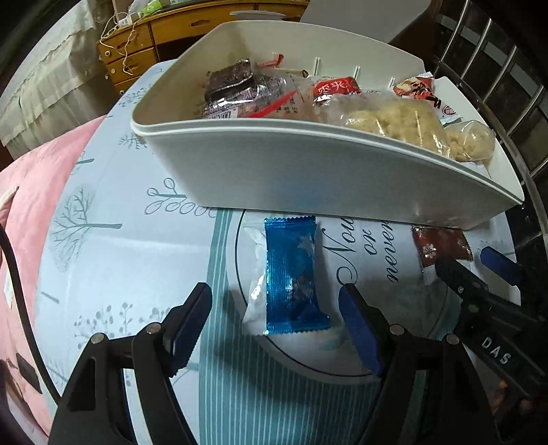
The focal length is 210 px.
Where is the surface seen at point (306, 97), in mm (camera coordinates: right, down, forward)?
(24, -92, 134)

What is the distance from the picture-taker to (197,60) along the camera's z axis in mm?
138

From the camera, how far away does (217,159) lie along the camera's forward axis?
99 millimetres

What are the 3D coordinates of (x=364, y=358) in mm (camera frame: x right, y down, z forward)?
(39, 57, 70)

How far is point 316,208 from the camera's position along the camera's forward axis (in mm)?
146

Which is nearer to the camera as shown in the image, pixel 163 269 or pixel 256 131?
pixel 256 131

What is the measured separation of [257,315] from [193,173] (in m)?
0.091

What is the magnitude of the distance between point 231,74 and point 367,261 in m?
0.174

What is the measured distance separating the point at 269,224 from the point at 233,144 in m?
0.059

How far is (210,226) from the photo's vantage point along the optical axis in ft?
0.502

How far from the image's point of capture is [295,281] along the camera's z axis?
11.7cm

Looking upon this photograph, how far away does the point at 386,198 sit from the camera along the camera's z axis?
0.406ft

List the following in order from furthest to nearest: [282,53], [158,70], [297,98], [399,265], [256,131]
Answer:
[158,70]
[282,53]
[399,265]
[297,98]
[256,131]

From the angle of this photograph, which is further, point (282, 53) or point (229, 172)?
point (282, 53)

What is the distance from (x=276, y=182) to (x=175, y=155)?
0.187ft

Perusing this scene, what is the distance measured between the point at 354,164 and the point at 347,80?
0.355ft

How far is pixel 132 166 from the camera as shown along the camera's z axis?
0.177 m

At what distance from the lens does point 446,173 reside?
8.6cm

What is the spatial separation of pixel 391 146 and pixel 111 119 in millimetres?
344

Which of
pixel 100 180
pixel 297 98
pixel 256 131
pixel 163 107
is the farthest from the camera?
pixel 100 180

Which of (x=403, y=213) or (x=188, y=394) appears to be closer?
(x=188, y=394)

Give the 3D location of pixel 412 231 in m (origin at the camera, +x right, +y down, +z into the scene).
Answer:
(0.122, 0.007, 0.158)

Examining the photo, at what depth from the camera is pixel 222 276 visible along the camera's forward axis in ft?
0.452
